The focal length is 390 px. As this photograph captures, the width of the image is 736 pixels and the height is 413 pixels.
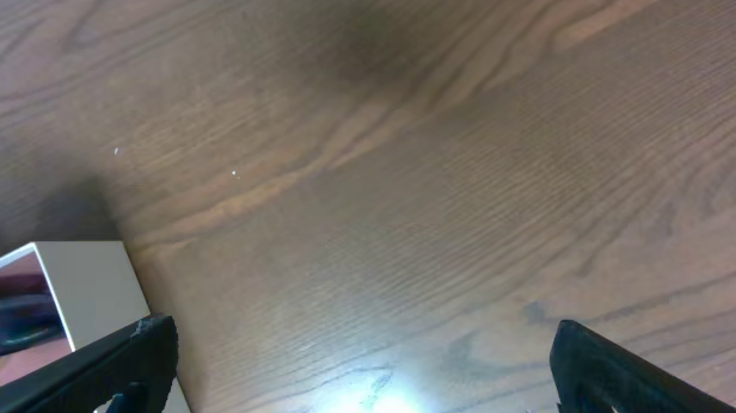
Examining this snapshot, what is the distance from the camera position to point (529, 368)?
1.061 ft

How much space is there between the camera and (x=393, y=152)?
1.144 ft

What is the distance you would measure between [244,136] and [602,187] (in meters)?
0.321

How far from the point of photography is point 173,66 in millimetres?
376

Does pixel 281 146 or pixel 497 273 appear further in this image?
pixel 281 146

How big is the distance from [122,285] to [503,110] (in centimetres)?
37.1

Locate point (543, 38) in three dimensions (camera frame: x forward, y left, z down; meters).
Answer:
(0.345, -0.155, -0.149)

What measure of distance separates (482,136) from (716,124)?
19.1cm

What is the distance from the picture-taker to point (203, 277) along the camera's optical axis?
35.5 centimetres

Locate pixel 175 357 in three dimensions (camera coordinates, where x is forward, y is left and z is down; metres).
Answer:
(0.098, 0.049, 0.039)

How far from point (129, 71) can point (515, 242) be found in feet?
1.326

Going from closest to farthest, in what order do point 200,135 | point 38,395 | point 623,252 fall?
1. point 38,395
2. point 623,252
3. point 200,135

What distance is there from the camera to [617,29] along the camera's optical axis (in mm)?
340

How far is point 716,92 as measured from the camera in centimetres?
32.8

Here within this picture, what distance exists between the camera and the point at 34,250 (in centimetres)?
27.6

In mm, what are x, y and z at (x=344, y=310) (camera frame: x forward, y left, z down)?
(341, 21, 92)

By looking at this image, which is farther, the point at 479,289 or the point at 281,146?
the point at 281,146

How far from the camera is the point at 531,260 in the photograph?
0.330 m

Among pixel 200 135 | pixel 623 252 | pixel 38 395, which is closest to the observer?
pixel 38 395

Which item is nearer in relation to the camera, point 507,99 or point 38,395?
point 38,395

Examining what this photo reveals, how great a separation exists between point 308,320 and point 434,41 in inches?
10.89

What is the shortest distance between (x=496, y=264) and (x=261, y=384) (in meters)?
0.233

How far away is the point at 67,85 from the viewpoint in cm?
38.6
